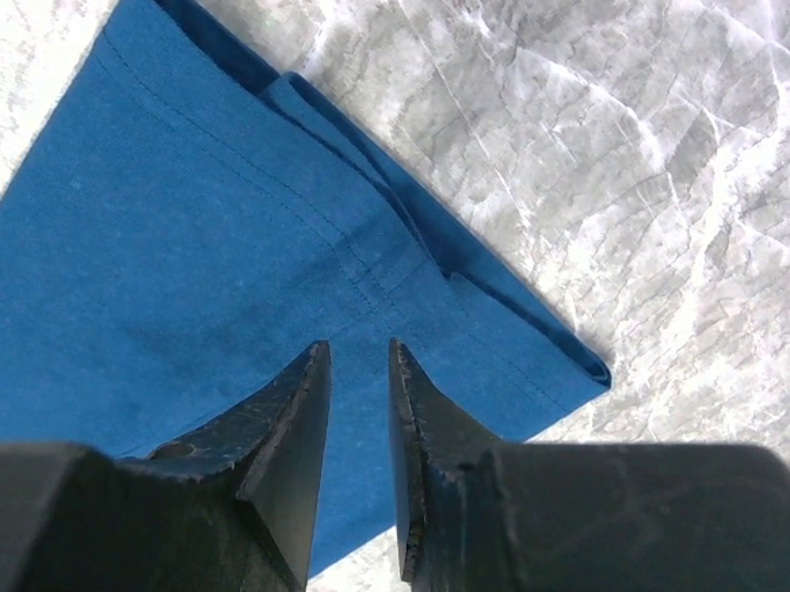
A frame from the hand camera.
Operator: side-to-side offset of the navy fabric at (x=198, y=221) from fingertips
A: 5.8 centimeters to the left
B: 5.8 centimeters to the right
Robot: A
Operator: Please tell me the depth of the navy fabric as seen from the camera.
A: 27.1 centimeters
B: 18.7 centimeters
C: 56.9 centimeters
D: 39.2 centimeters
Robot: B
